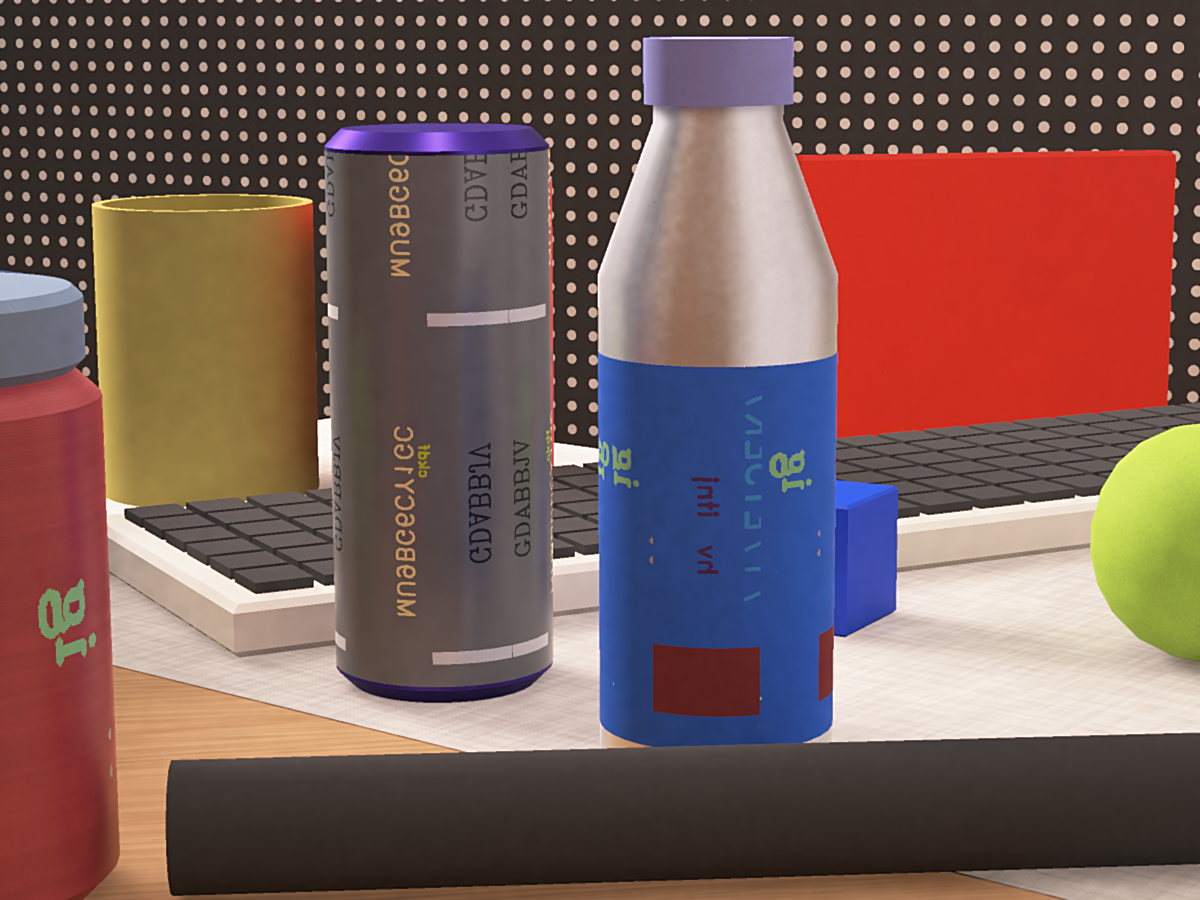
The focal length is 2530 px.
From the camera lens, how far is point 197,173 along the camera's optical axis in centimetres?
479.9

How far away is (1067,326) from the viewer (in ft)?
9.300

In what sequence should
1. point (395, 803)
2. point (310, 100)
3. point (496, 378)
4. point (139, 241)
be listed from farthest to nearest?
point (310, 100), point (139, 241), point (496, 378), point (395, 803)

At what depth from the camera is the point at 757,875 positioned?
47.0 cm

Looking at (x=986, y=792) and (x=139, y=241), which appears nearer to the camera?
(x=986, y=792)

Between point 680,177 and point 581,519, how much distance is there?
242 millimetres

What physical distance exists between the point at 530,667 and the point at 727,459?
12.6 cm

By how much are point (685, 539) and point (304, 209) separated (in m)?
0.370

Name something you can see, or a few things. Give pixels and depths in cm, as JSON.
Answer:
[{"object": "bottle", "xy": [717, 417], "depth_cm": 49.4}, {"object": "mug", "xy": [206, 346], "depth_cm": 81.9}]

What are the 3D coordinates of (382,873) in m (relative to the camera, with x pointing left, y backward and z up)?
(0.040, -0.461, -0.077)

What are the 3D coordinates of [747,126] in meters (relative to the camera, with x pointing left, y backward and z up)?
(-0.029, -0.497, 0.064)

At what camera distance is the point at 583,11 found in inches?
173.41

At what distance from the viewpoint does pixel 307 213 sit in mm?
840

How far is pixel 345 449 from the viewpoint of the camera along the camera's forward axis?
595 mm

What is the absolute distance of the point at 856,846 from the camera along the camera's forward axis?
1.528 feet

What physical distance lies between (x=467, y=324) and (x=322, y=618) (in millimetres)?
107

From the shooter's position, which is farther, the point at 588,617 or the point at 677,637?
the point at 588,617

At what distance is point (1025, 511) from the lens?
2.464 ft
